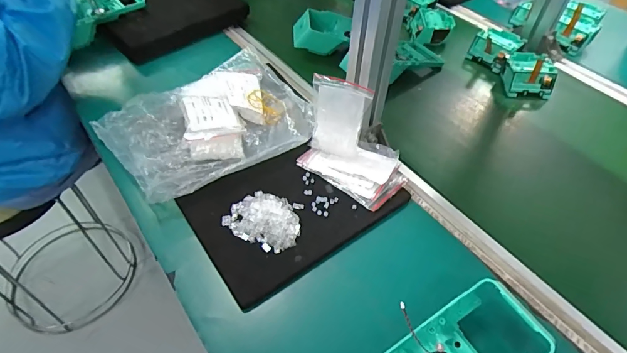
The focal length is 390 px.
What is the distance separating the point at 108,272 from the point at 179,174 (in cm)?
100.2

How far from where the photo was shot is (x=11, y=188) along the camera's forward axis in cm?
76.9

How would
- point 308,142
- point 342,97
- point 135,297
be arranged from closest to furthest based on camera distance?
point 342,97 → point 308,142 → point 135,297

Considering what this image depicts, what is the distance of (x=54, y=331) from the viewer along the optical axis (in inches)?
44.08

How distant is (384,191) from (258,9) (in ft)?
2.55

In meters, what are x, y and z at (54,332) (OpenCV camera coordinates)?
(-0.752, 0.452, 1.119)

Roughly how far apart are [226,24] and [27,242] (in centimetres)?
100.0

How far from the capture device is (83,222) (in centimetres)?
133.5

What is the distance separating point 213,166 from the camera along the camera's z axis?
51.1 centimetres

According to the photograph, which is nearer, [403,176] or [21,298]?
[403,176]

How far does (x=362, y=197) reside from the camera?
48.7 cm

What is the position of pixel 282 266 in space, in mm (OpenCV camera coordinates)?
(-35, 102, 436)

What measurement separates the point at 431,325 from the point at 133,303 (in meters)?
1.13

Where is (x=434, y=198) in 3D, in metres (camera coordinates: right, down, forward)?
(0.161, 0.029, 0.516)

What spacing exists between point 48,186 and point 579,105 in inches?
40.59

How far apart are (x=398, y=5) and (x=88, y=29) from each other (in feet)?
2.04

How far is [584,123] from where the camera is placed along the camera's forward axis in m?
0.64

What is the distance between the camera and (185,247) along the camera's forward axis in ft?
1.48

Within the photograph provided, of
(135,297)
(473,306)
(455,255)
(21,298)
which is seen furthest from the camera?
(135,297)

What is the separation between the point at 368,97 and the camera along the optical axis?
484 millimetres

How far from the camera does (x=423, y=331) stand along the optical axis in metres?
0.37

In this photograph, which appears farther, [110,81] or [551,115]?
[110,81]

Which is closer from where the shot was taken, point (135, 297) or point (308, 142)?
point (308, 142)
